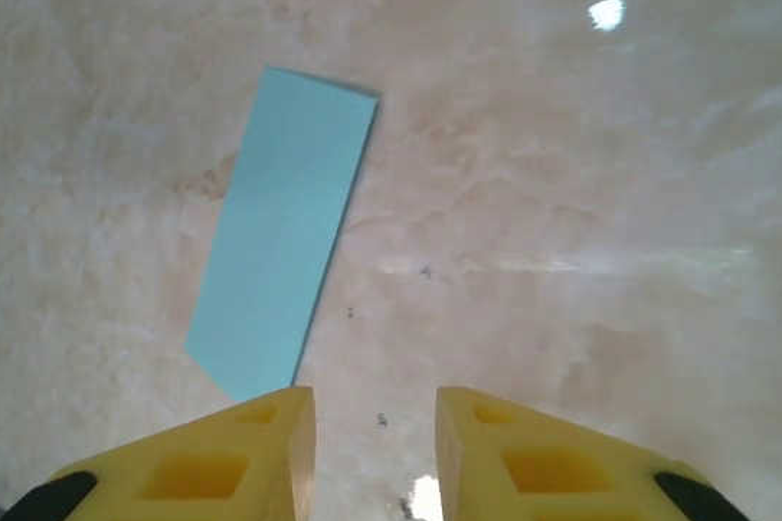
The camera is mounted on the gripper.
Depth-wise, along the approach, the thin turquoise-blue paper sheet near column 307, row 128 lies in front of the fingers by 9.1 inches.
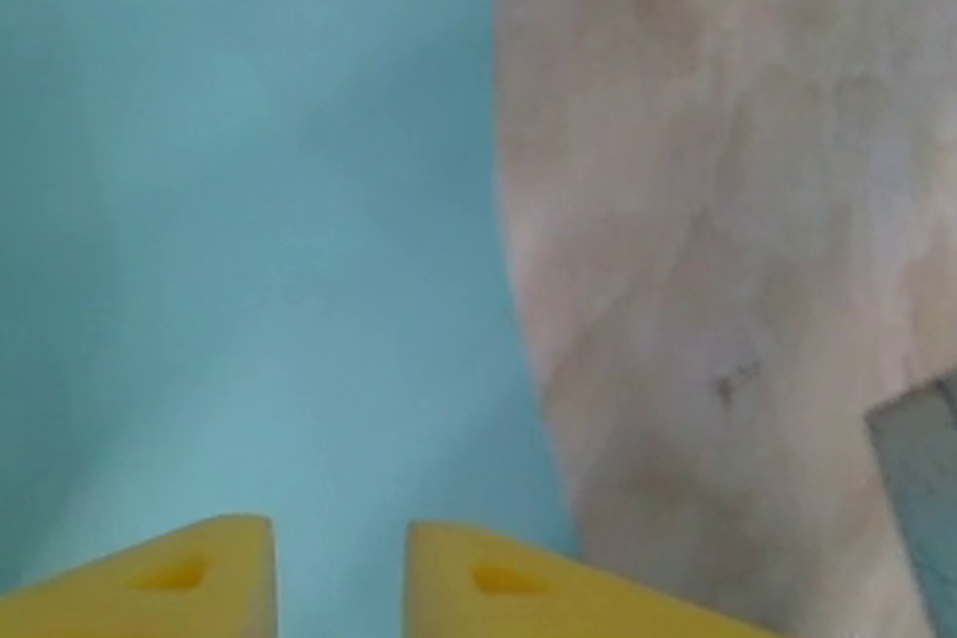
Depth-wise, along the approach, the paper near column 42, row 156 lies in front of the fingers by 1.1 inches.
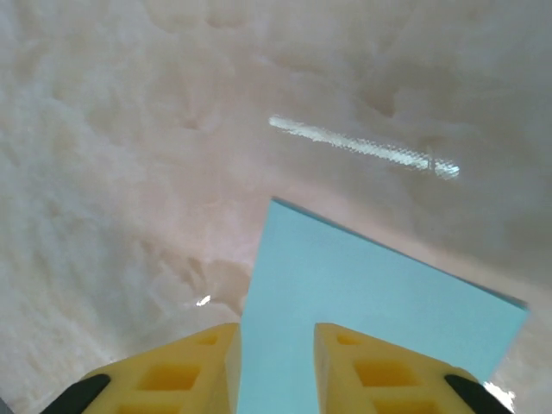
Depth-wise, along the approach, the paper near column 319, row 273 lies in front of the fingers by 1.7 inches.
